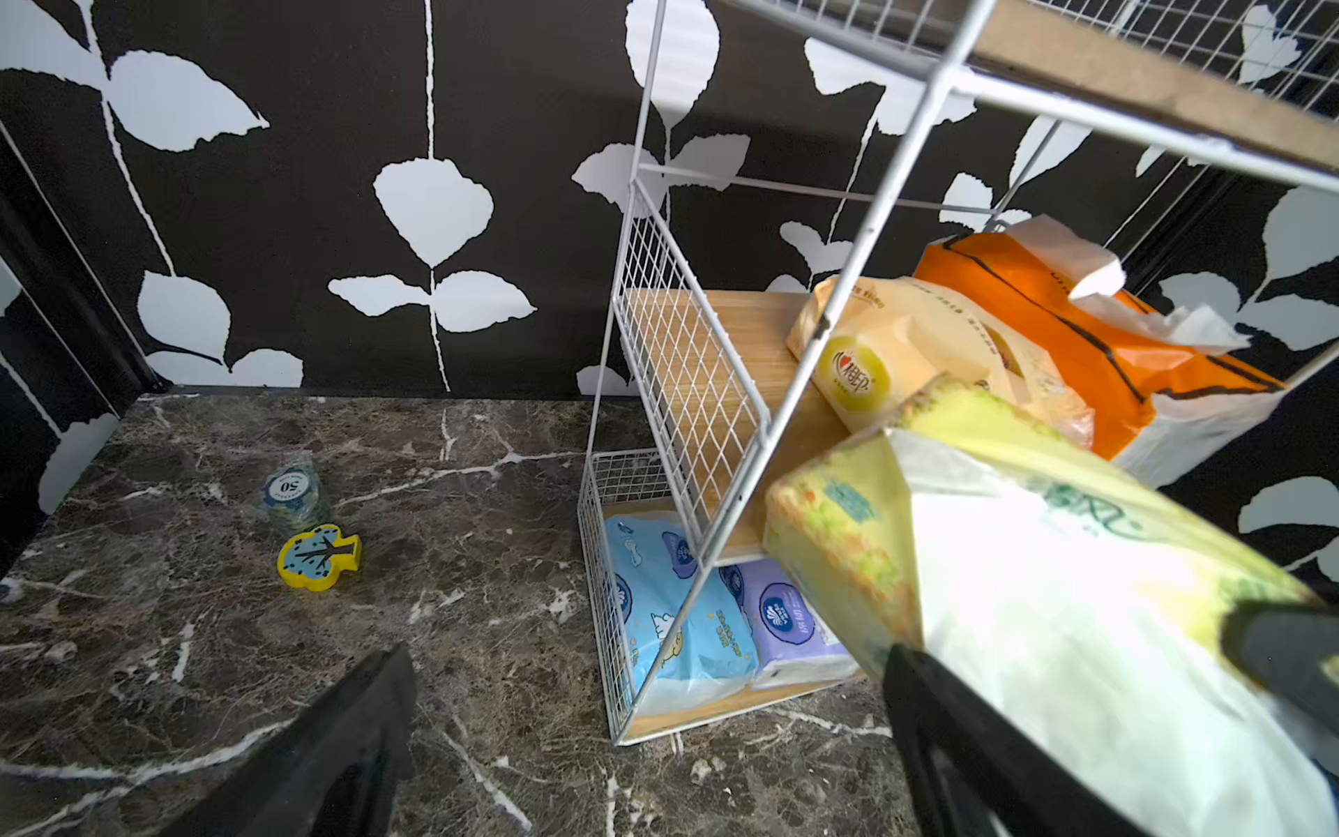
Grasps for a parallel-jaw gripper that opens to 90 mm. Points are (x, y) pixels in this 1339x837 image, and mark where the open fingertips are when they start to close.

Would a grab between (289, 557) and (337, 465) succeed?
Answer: Yes

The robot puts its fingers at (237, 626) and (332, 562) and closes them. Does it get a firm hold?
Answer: No

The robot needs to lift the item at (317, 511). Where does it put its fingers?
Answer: [[252, 558], [358, 492]]

